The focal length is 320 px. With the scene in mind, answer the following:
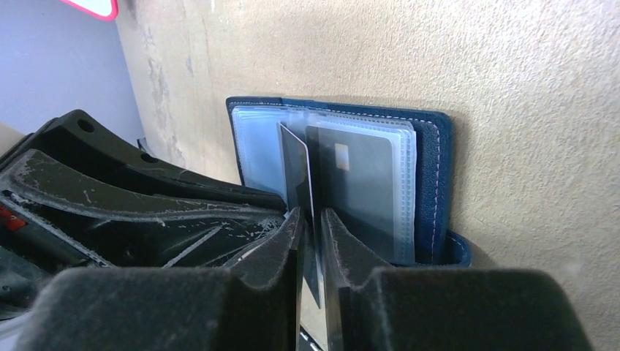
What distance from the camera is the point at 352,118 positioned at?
126 millimetres

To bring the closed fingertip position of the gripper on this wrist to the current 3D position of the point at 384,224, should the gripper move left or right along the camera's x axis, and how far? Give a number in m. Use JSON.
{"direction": "right", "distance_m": 0.029}

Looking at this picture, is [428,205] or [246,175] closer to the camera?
[428,205]

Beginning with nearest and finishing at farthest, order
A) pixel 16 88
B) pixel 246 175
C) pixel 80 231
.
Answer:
pixel 80 231, pixel 246 175, pixel 16 88

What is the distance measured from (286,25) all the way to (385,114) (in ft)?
0.250

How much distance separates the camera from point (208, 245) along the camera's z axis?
17.1 centimetres

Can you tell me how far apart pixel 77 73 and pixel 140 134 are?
0.143 metres

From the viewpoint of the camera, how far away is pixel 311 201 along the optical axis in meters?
0.149

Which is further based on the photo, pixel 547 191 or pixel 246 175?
pixel 246 175

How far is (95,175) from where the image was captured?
0.528 ft

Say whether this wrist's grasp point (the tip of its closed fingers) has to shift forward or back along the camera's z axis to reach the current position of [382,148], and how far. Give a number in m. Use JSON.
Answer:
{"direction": "back", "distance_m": 0.035}

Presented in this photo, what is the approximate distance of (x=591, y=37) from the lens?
2.71 inches

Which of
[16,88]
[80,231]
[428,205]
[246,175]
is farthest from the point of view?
[16,88]

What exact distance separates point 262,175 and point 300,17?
96 mm

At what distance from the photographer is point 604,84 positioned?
7.0 cm

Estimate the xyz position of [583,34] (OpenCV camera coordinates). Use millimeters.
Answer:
(60, -33, 70)

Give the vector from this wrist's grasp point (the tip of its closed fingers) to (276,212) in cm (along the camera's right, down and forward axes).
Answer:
(-2.1, 0.2, 2.7)

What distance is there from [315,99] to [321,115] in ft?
0.048

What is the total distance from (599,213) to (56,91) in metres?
0.693

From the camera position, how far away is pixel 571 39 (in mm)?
72

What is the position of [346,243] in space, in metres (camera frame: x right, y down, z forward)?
(0.009, 0.019, 0.097)

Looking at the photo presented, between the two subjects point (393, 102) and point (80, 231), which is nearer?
point (393, 102)

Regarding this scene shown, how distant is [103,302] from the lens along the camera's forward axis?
3.2 centimetres

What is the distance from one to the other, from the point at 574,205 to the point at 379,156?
5.8 centimetres

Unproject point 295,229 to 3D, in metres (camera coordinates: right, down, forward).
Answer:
(-0.007, 0.017, 0.111)

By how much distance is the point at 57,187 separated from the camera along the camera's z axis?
5.09 inches

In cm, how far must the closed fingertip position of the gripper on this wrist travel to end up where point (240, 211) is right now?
4.1
